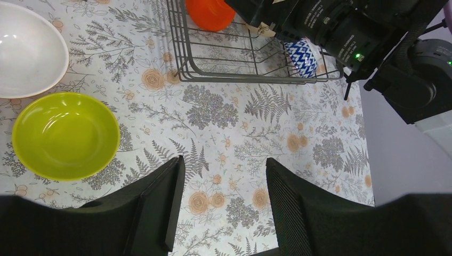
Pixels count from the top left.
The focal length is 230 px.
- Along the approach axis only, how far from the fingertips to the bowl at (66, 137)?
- The along-axis distance from the fingertips to the bowl at (66, 137) works out to 115 millimetres.
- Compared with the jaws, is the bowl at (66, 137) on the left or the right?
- The lateral correction needed for the bowl at (66, 137) is to the left.
